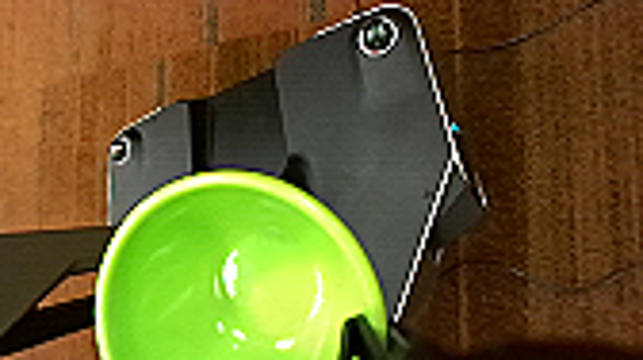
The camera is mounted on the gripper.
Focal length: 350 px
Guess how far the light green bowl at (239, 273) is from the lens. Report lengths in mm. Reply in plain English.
Relative to the camera, the light green bowl at (239, 273) sits at a depth of 168 mm.
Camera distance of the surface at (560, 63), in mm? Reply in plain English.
The distance from the camera to the surface at (560, 63) is 643 mm.
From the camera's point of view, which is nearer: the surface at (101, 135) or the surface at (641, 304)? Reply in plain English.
Between the surface at (101, 135) and the surface at (641, 304), the lens is nearest to the surface at (641, 304).
